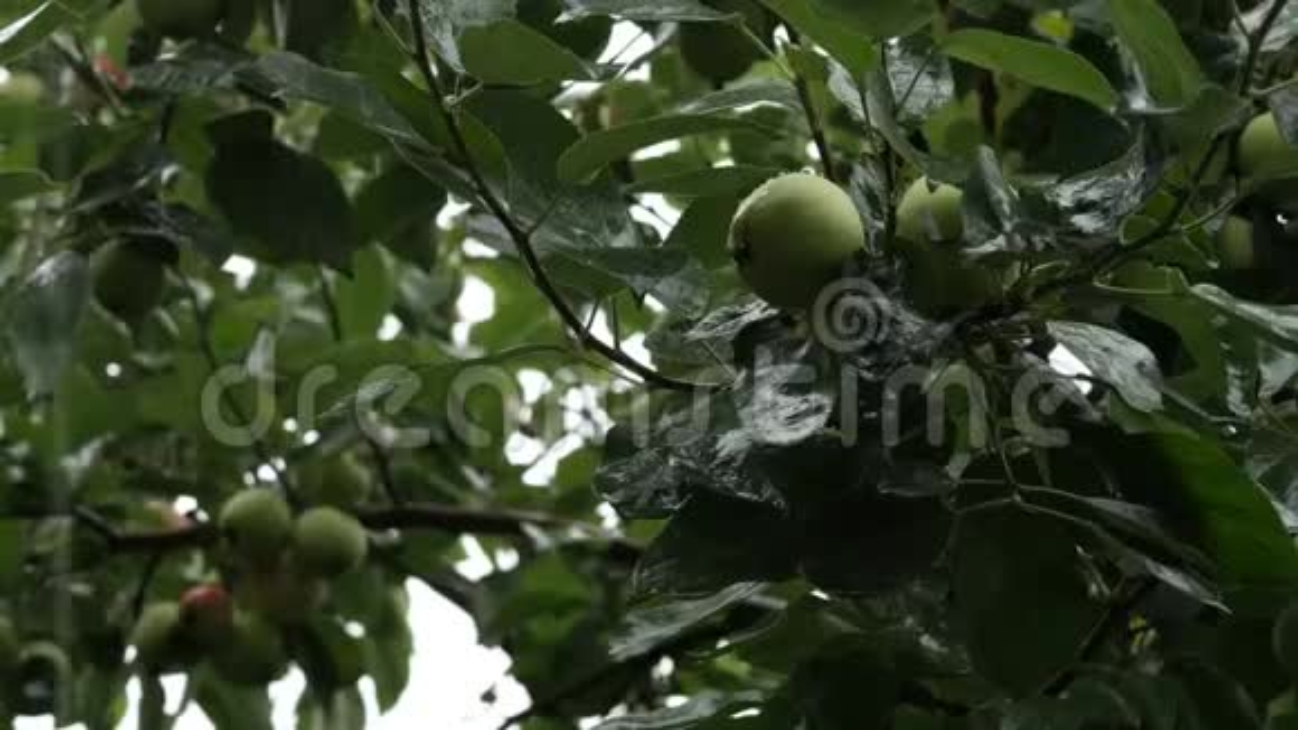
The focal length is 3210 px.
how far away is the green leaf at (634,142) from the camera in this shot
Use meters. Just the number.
1.346

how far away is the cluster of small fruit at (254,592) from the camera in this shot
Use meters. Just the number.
1.964

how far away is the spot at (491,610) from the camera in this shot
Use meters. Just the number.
1.936

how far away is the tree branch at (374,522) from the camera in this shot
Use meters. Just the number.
2.017

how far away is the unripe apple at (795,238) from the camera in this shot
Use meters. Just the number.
1.275

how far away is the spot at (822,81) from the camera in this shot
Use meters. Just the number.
1.339

